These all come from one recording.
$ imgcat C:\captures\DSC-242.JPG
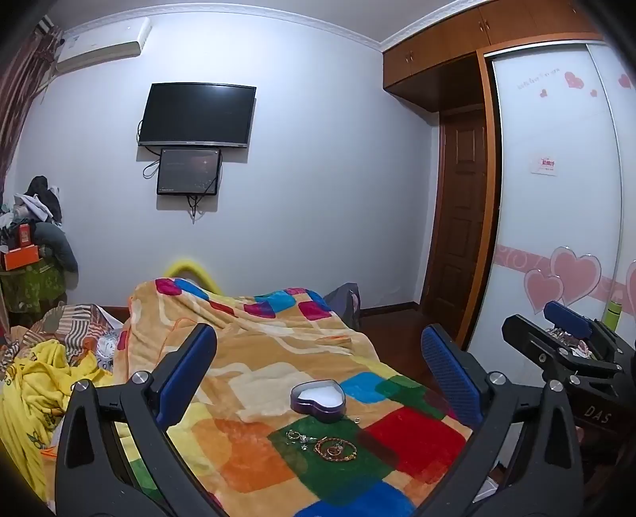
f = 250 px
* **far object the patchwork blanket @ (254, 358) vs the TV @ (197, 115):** The TV
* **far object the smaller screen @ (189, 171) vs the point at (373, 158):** The point at (373, 158)
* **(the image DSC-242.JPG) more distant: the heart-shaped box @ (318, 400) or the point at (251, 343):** The point at (251, 343)
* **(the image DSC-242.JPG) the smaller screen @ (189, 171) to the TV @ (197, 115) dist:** 0.362 m
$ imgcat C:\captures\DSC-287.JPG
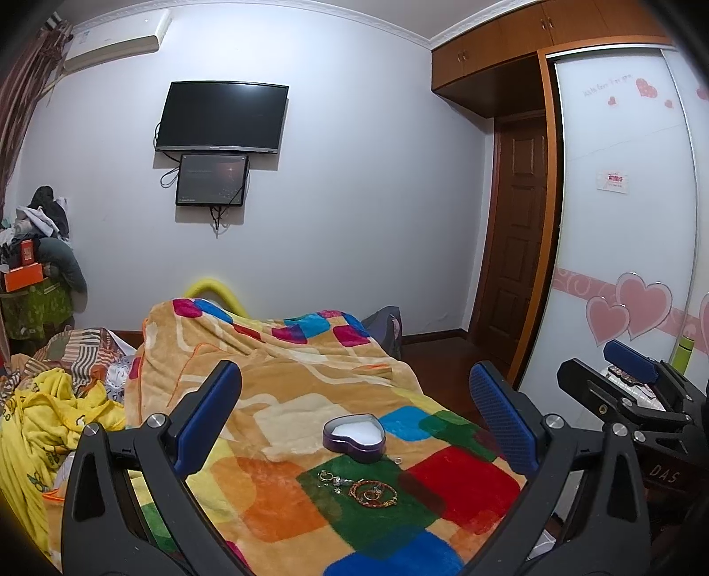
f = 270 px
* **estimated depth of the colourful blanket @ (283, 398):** 0.485 m
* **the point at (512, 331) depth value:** 1.858 m
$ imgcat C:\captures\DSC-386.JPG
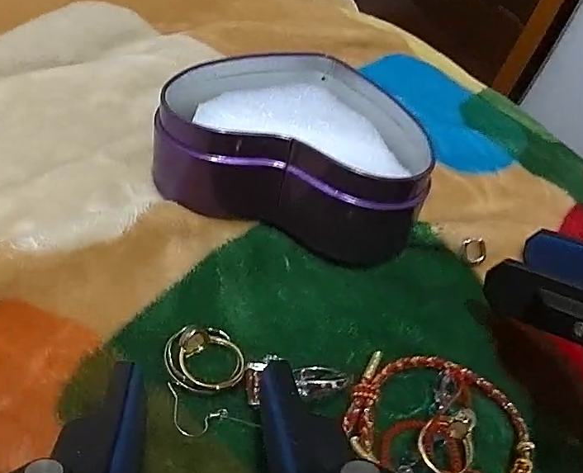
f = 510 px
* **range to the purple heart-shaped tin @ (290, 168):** 0.163 m
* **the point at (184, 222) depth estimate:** 0.172 m
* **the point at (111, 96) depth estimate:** 0.212 m
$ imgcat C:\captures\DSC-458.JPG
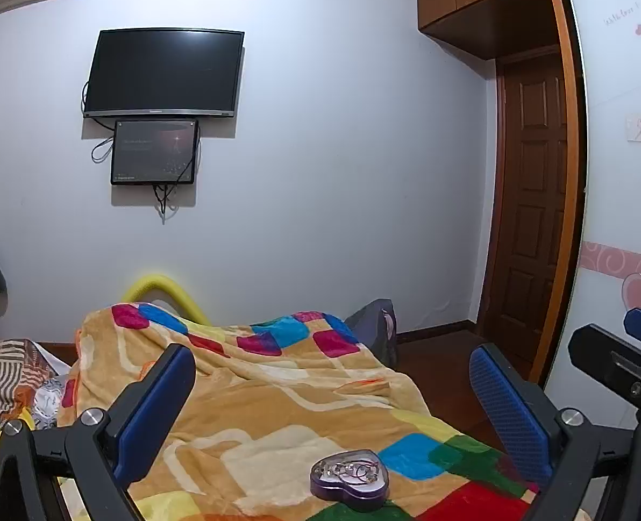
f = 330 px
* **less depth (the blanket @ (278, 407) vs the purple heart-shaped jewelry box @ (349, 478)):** The purple heart-shaped jewelry box
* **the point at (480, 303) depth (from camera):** 2.209 m
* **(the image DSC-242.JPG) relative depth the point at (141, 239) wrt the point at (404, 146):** -0.664 m
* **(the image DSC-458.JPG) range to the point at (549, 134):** 1.561 m
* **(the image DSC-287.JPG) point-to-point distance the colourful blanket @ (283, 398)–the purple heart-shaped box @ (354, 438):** 0.169 m
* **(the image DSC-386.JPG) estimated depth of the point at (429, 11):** 1.958 m
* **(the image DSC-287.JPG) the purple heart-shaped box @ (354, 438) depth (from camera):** 0.391 m
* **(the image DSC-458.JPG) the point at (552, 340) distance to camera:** 1.042 m
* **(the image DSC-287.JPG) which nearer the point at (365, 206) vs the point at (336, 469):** The point at (336, 469)
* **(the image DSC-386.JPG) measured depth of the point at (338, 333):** 0.159 m
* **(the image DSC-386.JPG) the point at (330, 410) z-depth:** 0.139 m
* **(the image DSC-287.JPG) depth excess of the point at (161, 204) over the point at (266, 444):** 0.838 m
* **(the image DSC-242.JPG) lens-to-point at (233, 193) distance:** 1.478 m
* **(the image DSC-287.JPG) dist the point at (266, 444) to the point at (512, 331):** 2.029 m
